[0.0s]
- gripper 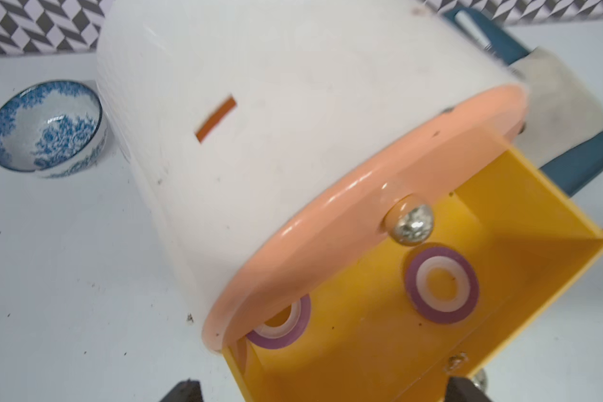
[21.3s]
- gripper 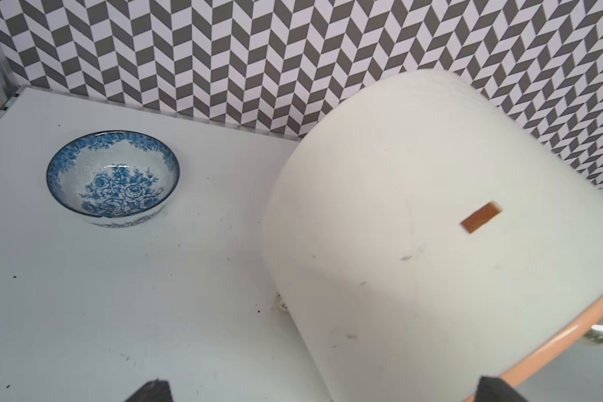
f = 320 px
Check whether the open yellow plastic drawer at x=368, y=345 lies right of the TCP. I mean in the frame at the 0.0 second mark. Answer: yes
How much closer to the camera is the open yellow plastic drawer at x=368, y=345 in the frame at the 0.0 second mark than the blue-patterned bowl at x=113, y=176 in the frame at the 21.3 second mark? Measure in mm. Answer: 142 mm
